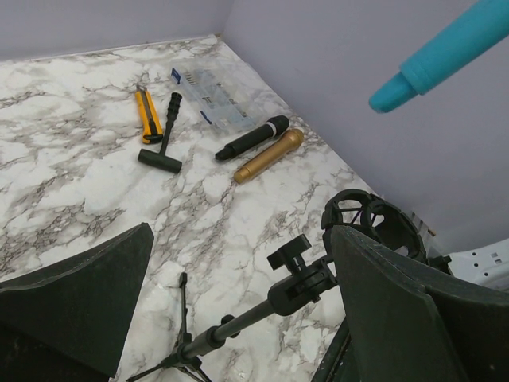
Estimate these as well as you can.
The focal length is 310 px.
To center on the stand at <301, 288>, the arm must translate right.
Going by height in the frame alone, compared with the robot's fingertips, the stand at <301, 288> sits lower.
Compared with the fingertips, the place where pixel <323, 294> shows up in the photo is lower.
